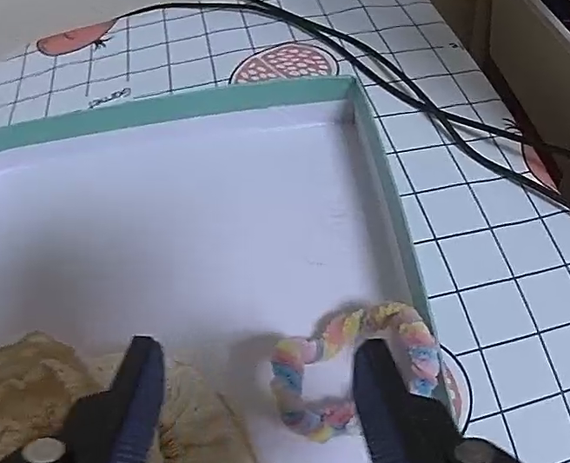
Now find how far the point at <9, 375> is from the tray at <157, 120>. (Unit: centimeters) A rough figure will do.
17 centimeters.

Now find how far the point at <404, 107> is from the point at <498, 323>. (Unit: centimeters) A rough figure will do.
14 centimeters.

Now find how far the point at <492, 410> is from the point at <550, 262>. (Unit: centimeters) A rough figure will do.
8 centimeters.

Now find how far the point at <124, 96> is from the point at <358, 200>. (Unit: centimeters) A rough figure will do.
17 centimeters.

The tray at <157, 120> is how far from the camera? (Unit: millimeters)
288 millimeters.

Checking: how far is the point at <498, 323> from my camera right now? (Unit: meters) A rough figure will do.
0.22 meters.

